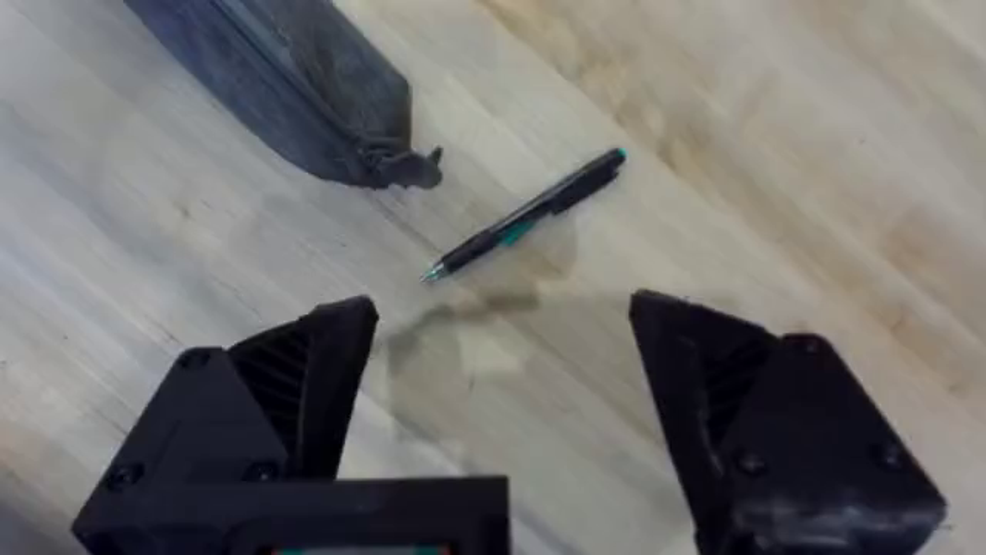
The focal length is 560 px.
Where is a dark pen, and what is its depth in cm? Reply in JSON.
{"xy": [527, 213], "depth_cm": 33.9}
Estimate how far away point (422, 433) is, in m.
0.344
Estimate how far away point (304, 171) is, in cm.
34.3
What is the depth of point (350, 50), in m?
0.308
